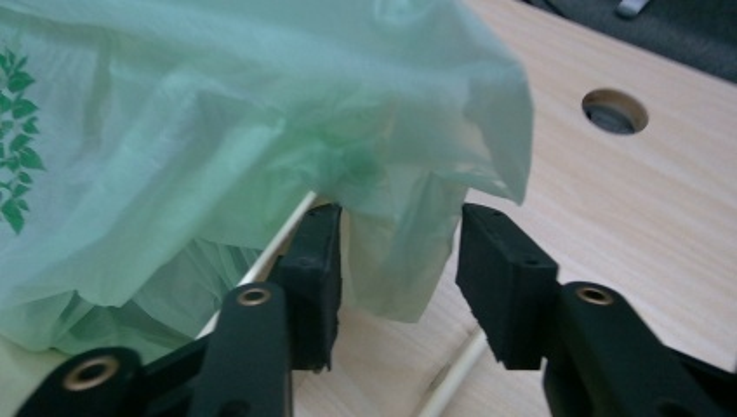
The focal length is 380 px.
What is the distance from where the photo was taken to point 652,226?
24.8 cm

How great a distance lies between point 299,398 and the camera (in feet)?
0.668

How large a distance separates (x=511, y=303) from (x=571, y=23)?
0.372 m

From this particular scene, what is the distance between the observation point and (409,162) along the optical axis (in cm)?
11.6

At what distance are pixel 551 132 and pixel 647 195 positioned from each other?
0.078 meters

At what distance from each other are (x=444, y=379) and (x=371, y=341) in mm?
45

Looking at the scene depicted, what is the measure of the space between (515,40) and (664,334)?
10.26 inches

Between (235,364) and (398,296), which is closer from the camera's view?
(235,364)

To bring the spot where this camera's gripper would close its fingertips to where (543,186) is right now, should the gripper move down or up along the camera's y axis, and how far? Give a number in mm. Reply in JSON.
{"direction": "up", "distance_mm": 22}

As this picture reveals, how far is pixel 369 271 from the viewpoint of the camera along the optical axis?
0.151 m

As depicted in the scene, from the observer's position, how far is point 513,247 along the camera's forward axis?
0.271 ft

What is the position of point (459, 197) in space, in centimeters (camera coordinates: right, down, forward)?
(3.1, -0.4, 12.6)

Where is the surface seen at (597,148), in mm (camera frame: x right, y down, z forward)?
(171, -45, 281)

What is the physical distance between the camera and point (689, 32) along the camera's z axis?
1293 mm

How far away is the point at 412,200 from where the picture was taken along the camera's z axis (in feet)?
0.403

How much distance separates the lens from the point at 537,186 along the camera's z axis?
0.266 m

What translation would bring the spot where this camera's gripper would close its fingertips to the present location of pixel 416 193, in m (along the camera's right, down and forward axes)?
(0.007, -0.011, 0.010)

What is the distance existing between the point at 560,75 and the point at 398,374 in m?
0.274

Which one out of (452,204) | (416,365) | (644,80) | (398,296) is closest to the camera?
(452,204)

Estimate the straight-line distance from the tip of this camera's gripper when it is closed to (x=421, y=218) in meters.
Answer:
0.018

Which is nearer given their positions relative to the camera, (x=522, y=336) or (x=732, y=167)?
(x=522, y=336)

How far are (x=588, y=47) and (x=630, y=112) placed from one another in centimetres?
7.2

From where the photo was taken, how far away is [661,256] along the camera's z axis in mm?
238

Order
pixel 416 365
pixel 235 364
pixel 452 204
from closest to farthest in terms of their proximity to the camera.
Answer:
1. pixel 235 364
2. pixel 452 204
3. pixel 416 365

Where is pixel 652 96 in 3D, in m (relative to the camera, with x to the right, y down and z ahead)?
(0.232, -0.091, 0.305)

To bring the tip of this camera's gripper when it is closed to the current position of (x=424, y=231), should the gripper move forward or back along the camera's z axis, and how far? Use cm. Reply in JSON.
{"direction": "forward", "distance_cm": 2.0}
